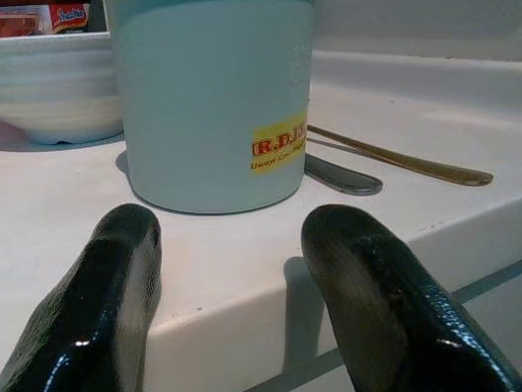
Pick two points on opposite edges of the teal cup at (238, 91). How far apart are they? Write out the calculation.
True size ≈ 7.3 cm
Opposite edges: (122, 97), (308, 88)
Size in the image = √((308 - 122)² + (97 - 88)²) = 186 px
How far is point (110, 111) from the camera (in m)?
0.253
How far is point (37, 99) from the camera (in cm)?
23.0
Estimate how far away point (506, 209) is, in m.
0.159
